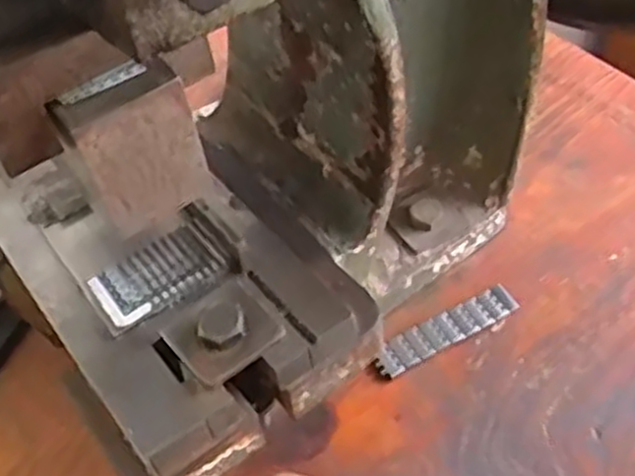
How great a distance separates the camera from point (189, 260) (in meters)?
0.36

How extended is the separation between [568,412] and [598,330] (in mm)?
55

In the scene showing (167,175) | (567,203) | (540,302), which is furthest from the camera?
(567,203)

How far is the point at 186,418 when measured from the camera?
307mm

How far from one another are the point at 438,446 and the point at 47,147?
23.7 cm

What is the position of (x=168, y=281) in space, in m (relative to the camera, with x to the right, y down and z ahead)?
(-0.066, 0.019, 0.349)

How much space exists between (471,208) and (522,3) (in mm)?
125

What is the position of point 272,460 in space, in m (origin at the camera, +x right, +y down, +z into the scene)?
(-0.023, 0.112, 0.396)

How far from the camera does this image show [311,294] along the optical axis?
1.127ft

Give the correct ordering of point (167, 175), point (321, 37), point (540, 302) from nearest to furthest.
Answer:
point (167, 175) < point (321, 37) < point (540, 302)

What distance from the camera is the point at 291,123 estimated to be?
0.41 m

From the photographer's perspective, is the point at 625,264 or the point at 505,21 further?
the point at 625,264

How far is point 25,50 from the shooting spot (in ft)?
0.84

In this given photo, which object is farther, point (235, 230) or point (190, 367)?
point (235, 230)

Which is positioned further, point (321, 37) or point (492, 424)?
point (492, 424)

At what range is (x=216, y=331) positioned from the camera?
32.3 cm

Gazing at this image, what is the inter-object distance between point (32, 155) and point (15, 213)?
12.8 centimetres

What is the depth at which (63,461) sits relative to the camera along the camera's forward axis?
1.332 feet

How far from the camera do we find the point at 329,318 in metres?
0.33

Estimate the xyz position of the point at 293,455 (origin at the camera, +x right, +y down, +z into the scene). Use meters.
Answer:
(-0.012, 0.111, 0.398)

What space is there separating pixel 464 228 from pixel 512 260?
1.54 inches

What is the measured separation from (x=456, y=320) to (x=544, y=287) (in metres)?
0.06

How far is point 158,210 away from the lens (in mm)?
305
